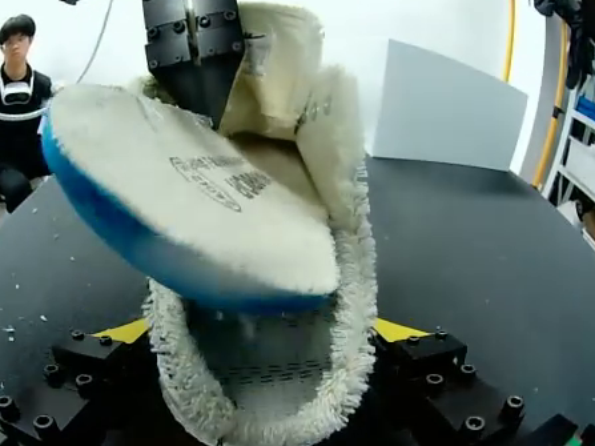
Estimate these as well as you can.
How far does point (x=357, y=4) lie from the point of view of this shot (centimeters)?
105.7 cm
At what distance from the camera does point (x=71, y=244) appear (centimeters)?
14.3 cm
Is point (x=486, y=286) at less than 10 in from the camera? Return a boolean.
true
